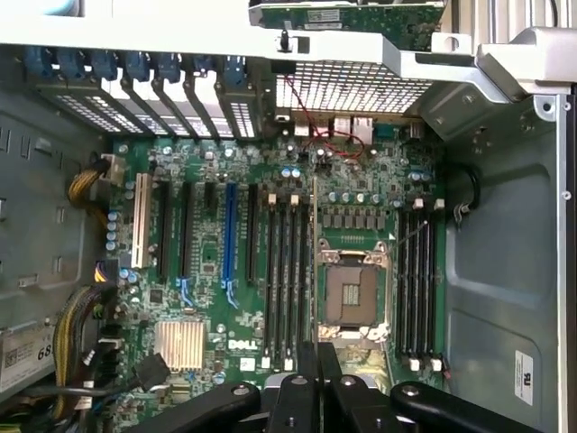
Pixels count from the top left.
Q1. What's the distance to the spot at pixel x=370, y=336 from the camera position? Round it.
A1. 33 centimeters

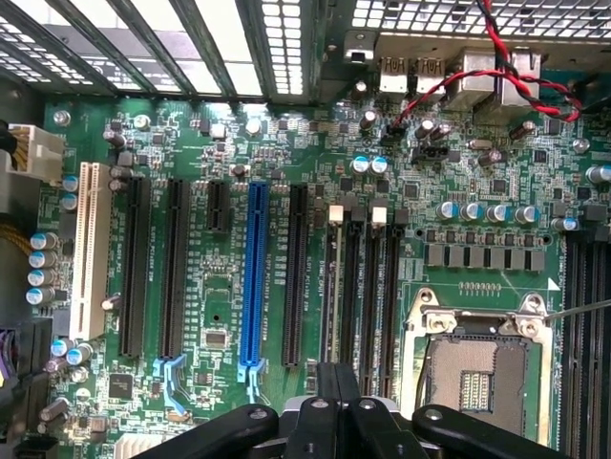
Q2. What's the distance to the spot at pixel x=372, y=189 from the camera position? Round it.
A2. 19 centimeters

